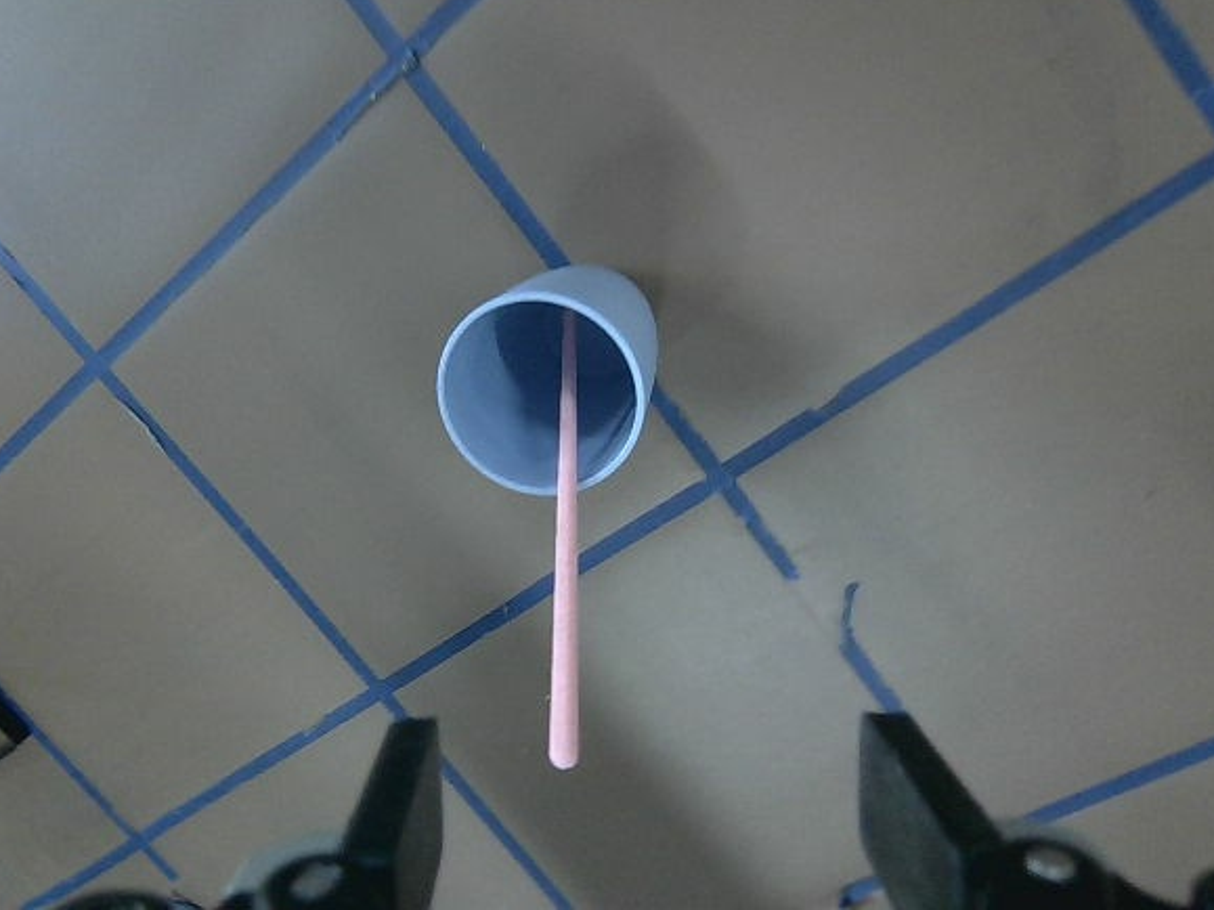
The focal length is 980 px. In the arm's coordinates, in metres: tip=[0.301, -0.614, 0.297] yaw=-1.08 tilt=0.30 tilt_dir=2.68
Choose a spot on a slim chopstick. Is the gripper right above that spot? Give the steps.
Slim chopstick: at (560, 596)
Where the gripper would land: (761, 352)
Offset right in the image ≈ -0.057 m
Offset up in the image ≈ -0.053 m
Image right, in the arm's axes = (cos(yaw), sin(yaw)) = (cos(-1.08), sin(-1.08)) = (0.471, -0.882)
Image up, in the arm's axes = (-sin(yaw), cos(yaw)) = (0.882, 0.471)
Move = offset right * image right + offset up * image up = -0.057 * (0.471, -0.882) + (-0.053) * (0.882, 0.471) = (-0.074, 0.025) m
New position = tip + move = (0.301, -0.614) + (-0.074, 0.025) = (0.227, -0.589) m
Distance to move = sqrt((-0.074)^2 + 0.025^2) = 0.078 m
Lined up (within 0.02 m)? 0.078 >= 0.02, so no
